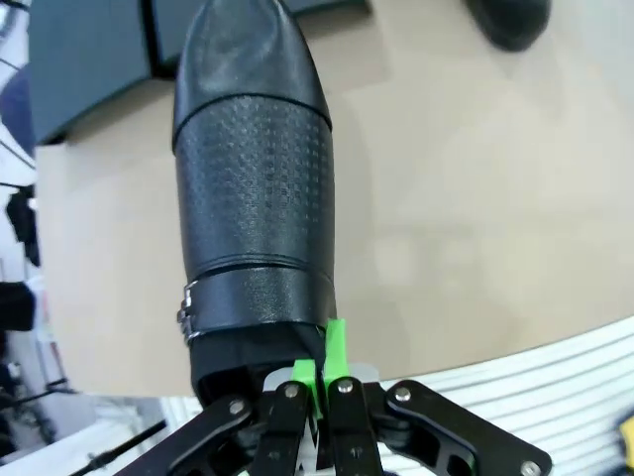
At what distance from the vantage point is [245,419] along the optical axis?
0.097 metres

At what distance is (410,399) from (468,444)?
0.081ft

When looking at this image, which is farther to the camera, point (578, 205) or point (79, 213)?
point (79, 213)

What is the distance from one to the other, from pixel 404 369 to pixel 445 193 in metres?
0.166

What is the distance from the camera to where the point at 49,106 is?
0.342m

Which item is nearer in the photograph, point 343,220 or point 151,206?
point 343,220

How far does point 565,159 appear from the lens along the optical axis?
0.284 m

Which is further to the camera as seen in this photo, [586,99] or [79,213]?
[79,213]

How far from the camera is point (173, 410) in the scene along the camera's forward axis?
21.02 inches

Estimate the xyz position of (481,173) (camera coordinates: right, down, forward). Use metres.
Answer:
(0.149, -0.065, 0.304)

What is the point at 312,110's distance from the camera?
0.148 metres

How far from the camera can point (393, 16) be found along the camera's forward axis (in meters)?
0.321

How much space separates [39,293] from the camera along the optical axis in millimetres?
1335

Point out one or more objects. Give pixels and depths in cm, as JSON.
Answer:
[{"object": "grip", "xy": [253, 198], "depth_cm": 13.6}]

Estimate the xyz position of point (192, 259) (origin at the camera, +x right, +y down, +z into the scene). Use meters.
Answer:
(-0.052, 0.006, 0.143)

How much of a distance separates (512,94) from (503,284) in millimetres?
183

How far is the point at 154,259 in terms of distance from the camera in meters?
0.381

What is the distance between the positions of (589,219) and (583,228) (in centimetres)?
1.2
